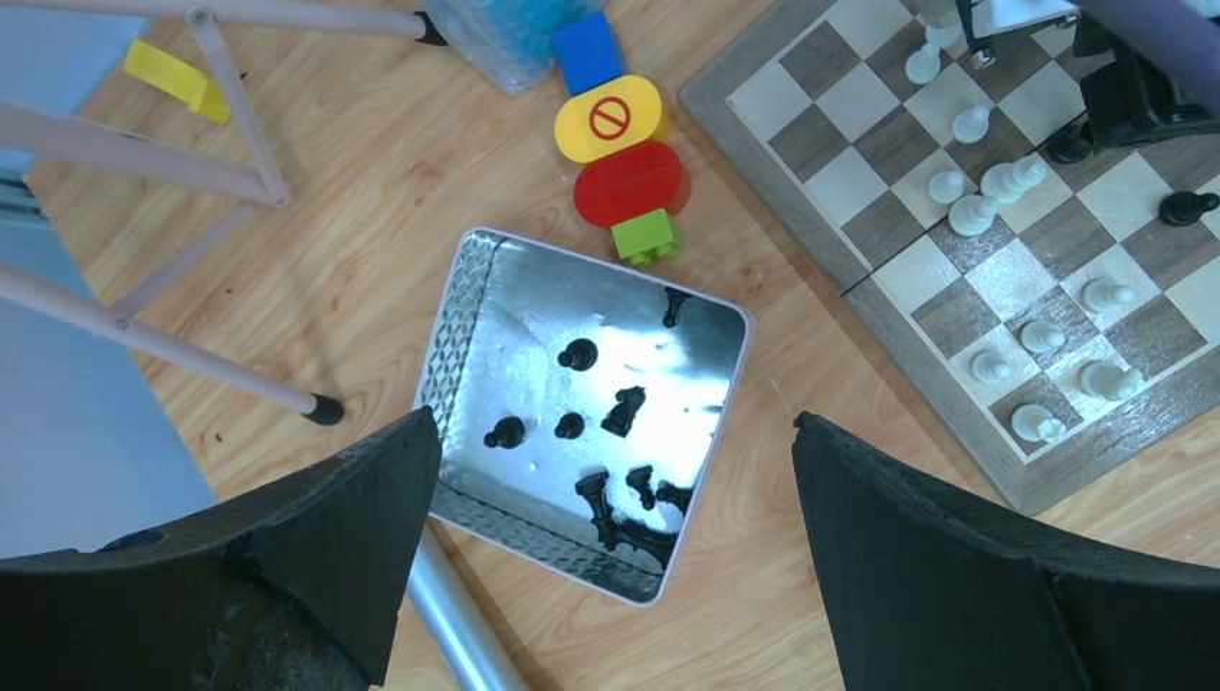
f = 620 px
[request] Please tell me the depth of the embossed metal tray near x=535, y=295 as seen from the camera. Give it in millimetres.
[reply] 392 mm
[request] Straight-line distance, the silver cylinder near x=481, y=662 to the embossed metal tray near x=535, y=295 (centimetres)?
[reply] 23.0 cm
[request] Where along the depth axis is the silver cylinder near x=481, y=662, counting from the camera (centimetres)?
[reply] 38.2 cm
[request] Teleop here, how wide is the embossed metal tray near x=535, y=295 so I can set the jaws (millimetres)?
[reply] 179 mm
